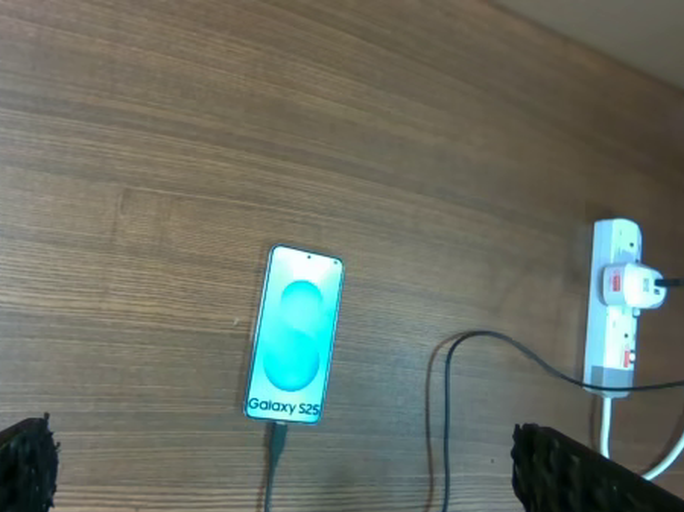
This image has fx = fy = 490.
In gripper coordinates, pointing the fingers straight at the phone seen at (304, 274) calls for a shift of 0.009 meters to the right and 0.114 meters down.
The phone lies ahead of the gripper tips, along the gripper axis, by 0.311 meters.
